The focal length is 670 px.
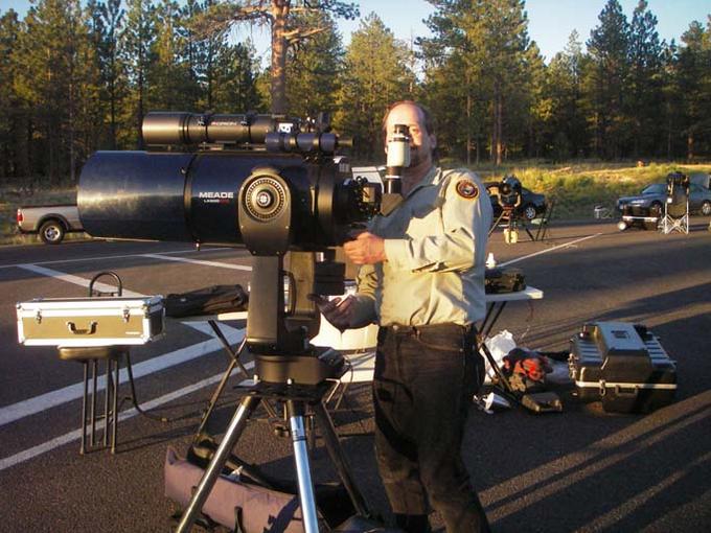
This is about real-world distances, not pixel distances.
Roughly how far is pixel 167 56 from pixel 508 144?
4046cm

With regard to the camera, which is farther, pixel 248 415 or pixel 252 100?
pixel 252 100

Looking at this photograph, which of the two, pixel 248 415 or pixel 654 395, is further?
pixel 654 395

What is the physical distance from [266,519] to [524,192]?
25164 mm

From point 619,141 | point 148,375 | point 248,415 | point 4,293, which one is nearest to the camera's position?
point 248,415

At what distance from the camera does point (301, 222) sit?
2084 mm

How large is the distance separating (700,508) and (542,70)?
2880 inches

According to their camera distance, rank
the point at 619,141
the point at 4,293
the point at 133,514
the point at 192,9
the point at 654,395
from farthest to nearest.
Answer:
1. the point at 619,141
2. the point at 192,9
3. the point at 4,293
4. the point at 654,395
5. the point at 133,514

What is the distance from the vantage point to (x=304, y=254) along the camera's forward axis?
2.26 meters

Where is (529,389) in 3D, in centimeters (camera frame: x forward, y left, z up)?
(517, -134, -95)

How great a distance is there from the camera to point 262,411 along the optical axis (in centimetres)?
498

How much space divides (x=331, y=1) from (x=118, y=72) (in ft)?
117

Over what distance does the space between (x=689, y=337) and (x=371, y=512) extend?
18.7ft

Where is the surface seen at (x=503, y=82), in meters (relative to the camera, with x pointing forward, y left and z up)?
(56.75, -12.52, 15.62)

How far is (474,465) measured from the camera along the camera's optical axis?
3.97 m

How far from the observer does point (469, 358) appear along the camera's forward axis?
8.05 feet

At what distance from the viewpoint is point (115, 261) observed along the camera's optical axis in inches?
534

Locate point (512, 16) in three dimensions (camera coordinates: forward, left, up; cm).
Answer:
(5481, -1286, 2047)

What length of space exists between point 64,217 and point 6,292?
31.2ft

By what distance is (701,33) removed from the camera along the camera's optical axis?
77.8 m

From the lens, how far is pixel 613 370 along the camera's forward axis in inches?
189

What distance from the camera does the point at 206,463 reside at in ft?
11.0

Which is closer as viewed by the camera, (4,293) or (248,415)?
(248,415)
